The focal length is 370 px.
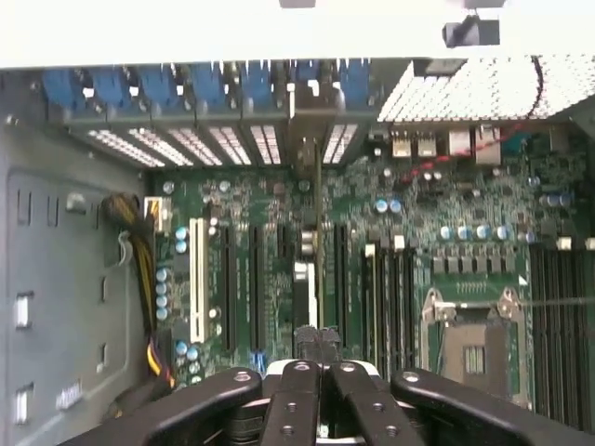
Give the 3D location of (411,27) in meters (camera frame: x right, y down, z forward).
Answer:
(0.039, -0.067, 0.122)

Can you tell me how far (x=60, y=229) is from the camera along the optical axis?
0.174m

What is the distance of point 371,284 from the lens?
263mm

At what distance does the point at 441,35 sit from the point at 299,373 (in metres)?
0.119

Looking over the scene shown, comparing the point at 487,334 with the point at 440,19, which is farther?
the point at 487,334

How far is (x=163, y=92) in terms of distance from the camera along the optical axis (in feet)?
0.496

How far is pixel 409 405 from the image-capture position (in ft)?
0.319

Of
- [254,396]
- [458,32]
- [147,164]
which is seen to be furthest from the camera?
[147,164]

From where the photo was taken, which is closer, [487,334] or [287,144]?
[287,144]

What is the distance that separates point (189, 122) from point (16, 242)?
8.6 cm

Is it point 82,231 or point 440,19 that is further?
point 82,231

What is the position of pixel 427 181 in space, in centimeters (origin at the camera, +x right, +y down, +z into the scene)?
(9.6, -3.4, 26.7)

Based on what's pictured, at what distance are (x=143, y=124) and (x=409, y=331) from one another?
217 mm

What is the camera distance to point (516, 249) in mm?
268

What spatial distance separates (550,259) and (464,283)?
0.066 meters

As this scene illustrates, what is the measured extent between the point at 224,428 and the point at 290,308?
0.173 meters

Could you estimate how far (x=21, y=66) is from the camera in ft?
0.402

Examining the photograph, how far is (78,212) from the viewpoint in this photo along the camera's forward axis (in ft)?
0.616

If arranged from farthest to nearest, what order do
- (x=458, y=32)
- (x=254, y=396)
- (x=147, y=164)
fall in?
(x=147, y=164) → (x=458, y=32) → (x=254, y=396)

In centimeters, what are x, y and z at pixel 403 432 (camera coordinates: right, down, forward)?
(2.2, 4.2, 7.5)

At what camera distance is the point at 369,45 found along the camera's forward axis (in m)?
0.121

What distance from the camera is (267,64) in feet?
0.480

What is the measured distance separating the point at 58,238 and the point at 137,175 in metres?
0.095
